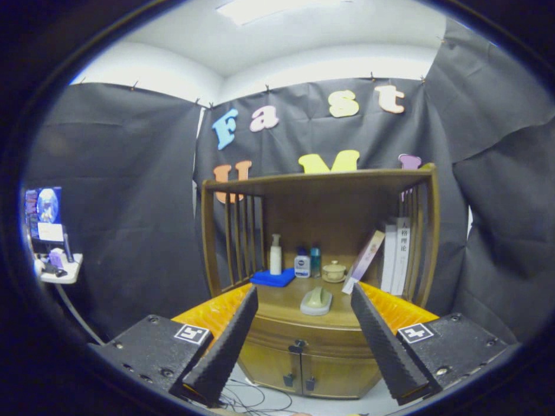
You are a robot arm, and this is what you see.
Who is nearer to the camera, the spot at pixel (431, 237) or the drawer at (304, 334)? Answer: The spot at pixel (431, 237).
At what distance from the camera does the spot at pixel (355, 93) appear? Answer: About 96.7 centimetres.
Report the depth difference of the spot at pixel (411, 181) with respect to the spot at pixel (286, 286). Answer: About -26.5 centimetres.
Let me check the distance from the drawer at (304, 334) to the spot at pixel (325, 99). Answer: About 140.5 centimetres.
